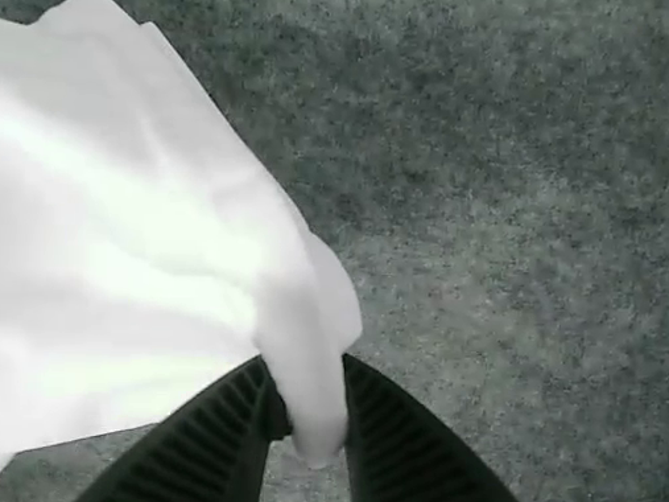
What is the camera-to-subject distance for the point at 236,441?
0.102m

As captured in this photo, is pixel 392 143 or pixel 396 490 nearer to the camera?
pixel 396 490

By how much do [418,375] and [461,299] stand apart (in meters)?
0.035

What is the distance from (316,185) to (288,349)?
9.3cm

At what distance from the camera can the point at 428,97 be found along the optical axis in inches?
8.04

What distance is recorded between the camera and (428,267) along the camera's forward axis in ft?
0.714

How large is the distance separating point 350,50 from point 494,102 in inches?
2.04

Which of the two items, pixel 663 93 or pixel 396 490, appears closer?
pixel 396 490

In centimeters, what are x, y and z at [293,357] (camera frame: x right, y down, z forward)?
(-0.9, 2.3, 13.0)

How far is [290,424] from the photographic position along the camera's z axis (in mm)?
125

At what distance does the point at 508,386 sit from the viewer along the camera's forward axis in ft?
0.748

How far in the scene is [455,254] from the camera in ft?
0.710

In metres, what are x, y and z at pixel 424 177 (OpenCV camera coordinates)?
(0.032, -0.026, 0.210)

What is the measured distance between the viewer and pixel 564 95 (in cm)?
20.2

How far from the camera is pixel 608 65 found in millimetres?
200

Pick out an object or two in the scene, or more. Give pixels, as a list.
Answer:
- white shirt (90,254)

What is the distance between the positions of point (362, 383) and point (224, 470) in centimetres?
3.7

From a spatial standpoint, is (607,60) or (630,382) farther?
(630,382)
